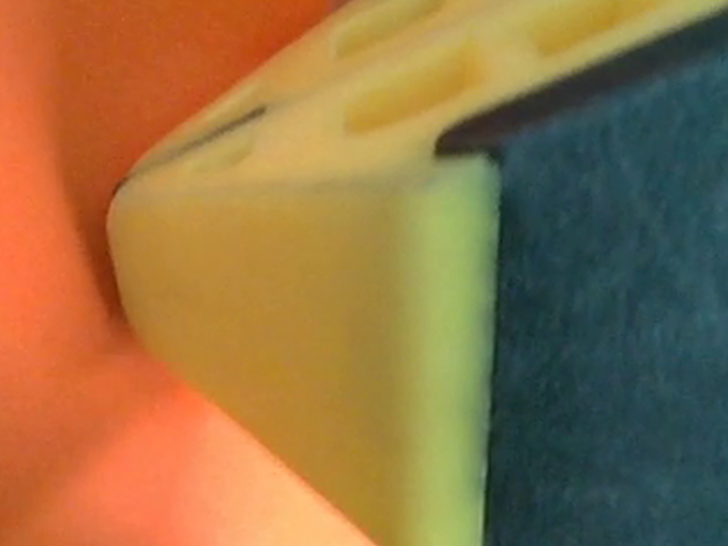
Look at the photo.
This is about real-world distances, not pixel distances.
distance the spot at pixel x=381, y=118 to the spot at pixel x=148, y=97 - 0.029 metres
the spot at pixel x=298, y=240 ↔ the spot at pixel x=425, y=10 distance - 0.032 metres
lens-to-spot at pixel x=298, y=240 distance - 0.058 metres
